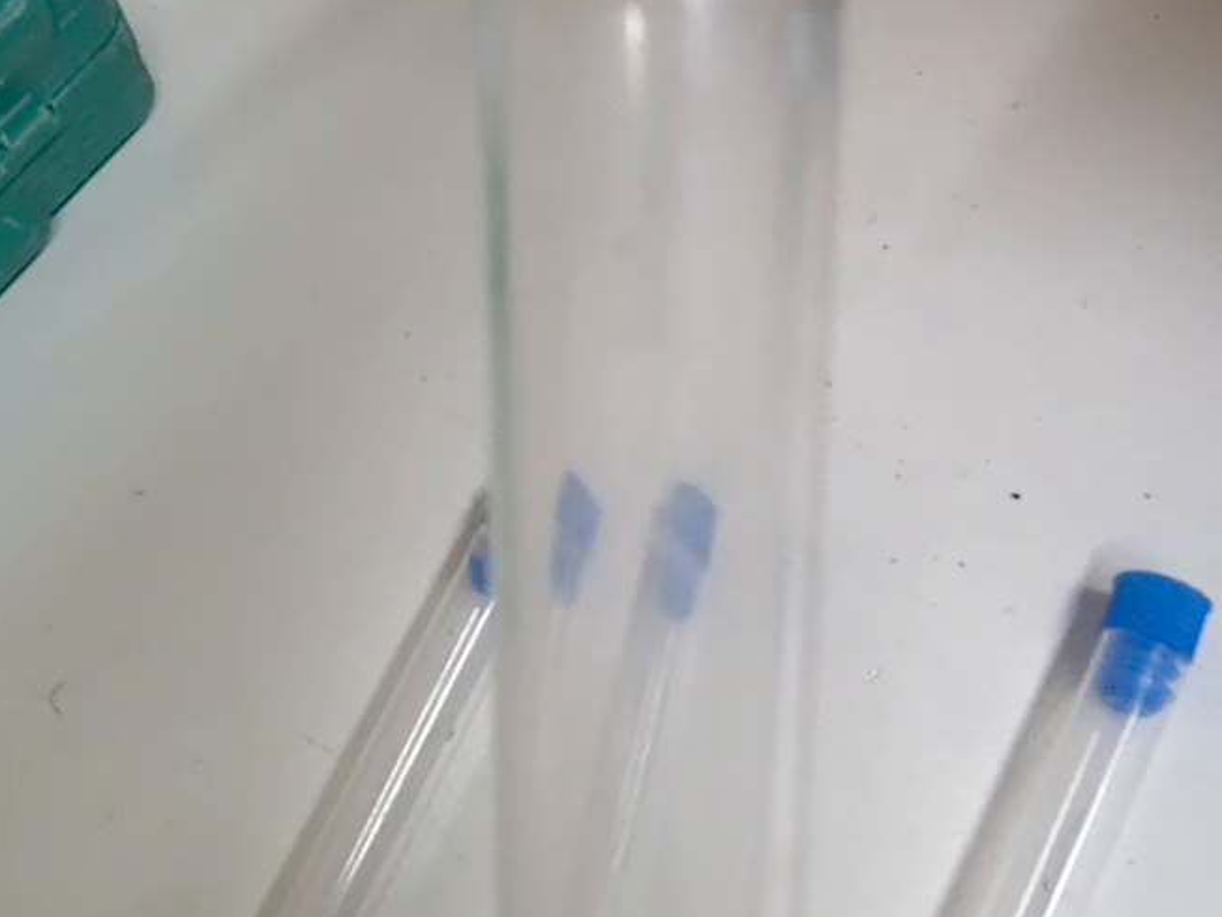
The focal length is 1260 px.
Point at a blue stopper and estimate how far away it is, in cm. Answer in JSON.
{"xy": [1159, 617], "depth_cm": 21.3}
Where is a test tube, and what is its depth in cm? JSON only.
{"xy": [345, 852], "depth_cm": 22.2}
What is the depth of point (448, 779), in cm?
22.5
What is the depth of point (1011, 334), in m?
0.245
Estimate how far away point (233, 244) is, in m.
0.274
